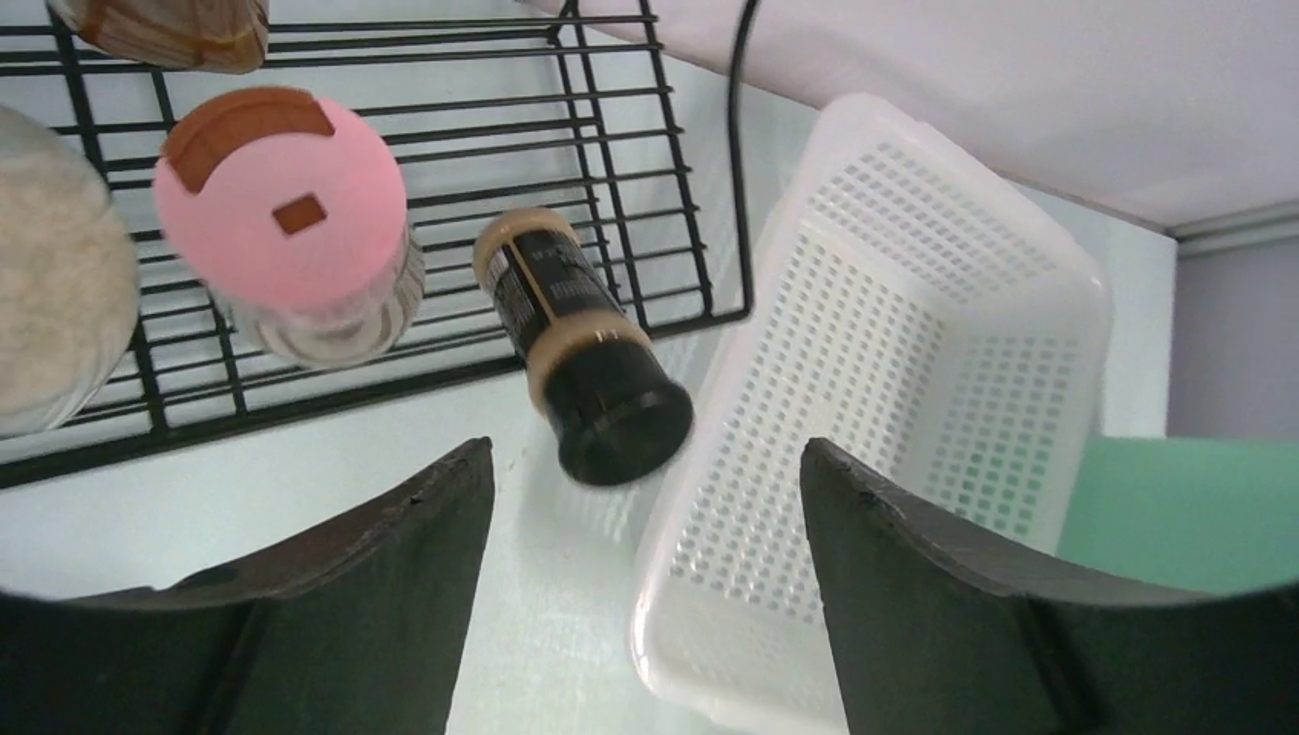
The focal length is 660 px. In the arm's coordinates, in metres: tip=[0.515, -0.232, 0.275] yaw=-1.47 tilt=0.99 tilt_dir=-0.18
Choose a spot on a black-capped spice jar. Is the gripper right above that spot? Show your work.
Black-capped spice jar: pixel (615, 406)
Where the gripper would land: (605, 446)
Error right in the image ≈ 0.001 m
Error up in the image ≈ 0.010 m
Image right, in the arm's axes = (cos(yaw), sin(yaw)) = (cos(-1.47), sin(-1.47)) = (0.101, -0.995)
Image up, in the arm's axes = (-sin(yaw), cos(yaw)) = (0.995, 0.101)
Move = error right * image right + error up * image up = 0.001 * (0.101, -0.995) + 0.010 * (0.995, 0.101) = (0.010, 0.000) m
Target = tip + move = (0.515, -0.232) + (0.010, 0.000) = (0.525, -0.232) m
Length of the move = sqrt(0.010^2 + 0.000^2) = 0.010 m
Lined up (within 0.02 m)? 0.010 < 0.02, so yes
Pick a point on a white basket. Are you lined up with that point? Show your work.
White basket: pixel (918, 348)
Where the gripper would land: (605, 446)
Error right in the image ≈ 0.331 m
Error up in the image ≈ 0.057 m
Image right, in the arm's axes = (cos(yaw), sin(yaw)) = (cos(-1.47), sin(-1.47)) = (0.101, -0.995)
Image up, in the arm's axes = (-sin(yaw), cos(yaw)) = (0.995, 0.101)
Move = error right * image right + error up * image up = 0.331 * (0.101, -0.995) + 0.057 * (0.995, 0.101) = (0.090, -0.324) m
Target = tip + move = (0.515, -0.232) + (0.090, -0.324) = (0.605, -0.556) m
Length of the move = sqrt(0.090^2 + (-0.324)^2) = 0.336 m
Lined up (within 0.02 m)? 0.336 >= 0.02, so no
